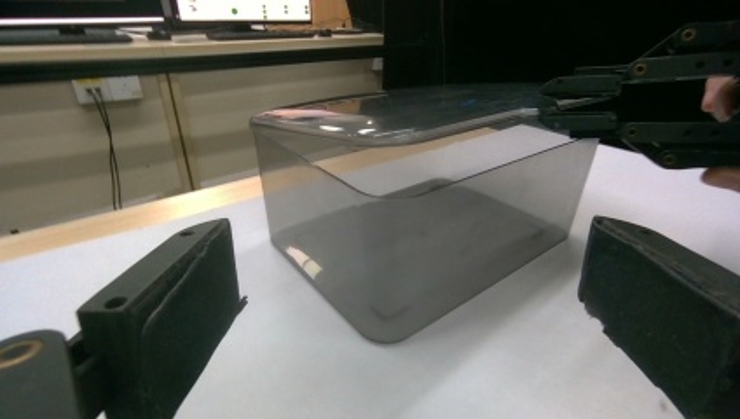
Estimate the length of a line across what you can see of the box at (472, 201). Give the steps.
Actual span ≈ 24.9 cm
Edge pixels: (272, 235), (583, 183)
Span in the image = √((583 − 272)² + (235 − 183)²) = 315 px
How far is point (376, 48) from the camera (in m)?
1.30
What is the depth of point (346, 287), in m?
0.23
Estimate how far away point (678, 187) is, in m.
0.43
